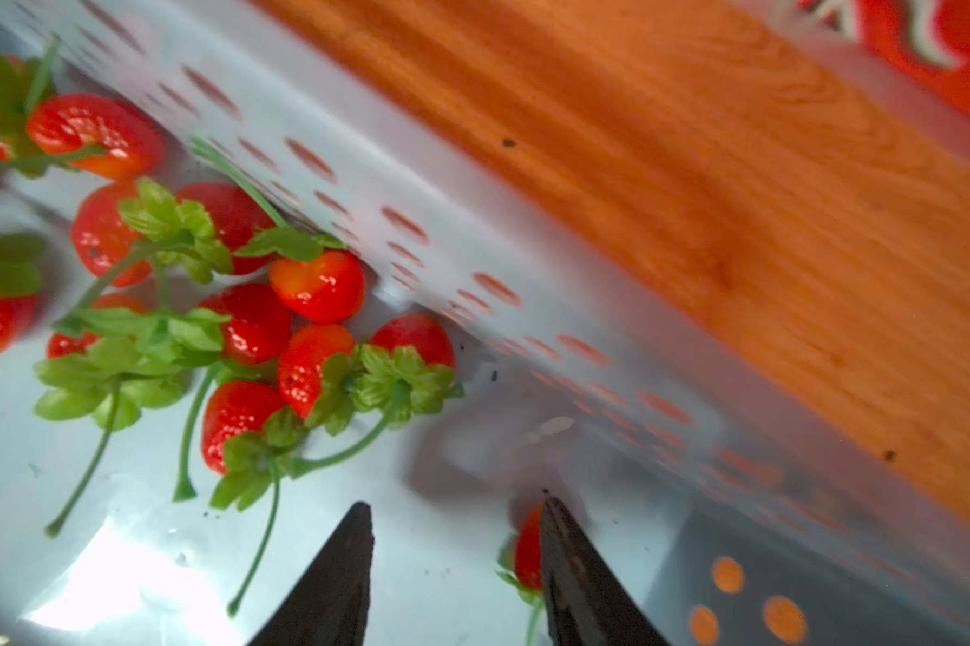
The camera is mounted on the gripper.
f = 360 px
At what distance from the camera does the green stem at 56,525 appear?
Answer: 10.4 centimetres
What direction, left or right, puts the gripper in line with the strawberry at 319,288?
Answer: left
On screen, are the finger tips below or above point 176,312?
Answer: below
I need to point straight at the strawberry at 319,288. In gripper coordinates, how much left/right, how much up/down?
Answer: left 4.0 centimetres and up 4.8 centimetres
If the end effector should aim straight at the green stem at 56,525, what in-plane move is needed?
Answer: left 11.5 centimetres and down 0.9 centimetres
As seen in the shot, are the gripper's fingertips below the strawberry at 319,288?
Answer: yes
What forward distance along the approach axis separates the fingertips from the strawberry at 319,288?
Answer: 3.1 centimetres
